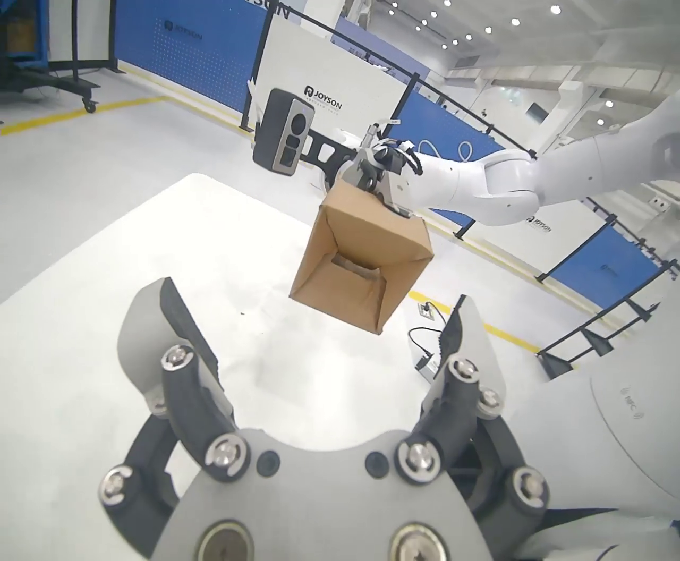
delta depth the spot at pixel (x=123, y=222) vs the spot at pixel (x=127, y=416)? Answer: Just about 16.7 centimeters.
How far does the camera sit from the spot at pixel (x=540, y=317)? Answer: 248.7 centimeters.
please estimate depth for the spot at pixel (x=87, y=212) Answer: Depth: 113.6 centimeters.
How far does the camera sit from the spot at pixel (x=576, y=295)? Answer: About 328.0 centimeters from the camera.
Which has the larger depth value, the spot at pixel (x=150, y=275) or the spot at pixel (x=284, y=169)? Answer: I'd go with the spot at pixel (x=150, y=275).
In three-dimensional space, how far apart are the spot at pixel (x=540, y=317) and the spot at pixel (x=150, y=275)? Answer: approx 325.3 centimeters
